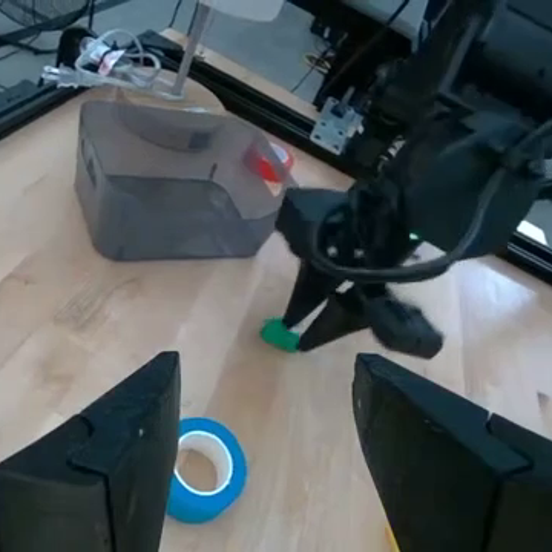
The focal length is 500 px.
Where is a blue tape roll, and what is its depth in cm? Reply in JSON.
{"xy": [207, 437], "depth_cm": 33.6}
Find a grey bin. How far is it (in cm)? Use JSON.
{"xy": [149, 144], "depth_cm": 54.7}
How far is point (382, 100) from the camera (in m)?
0.68
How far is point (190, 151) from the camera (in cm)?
57.6
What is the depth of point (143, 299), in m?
0.43
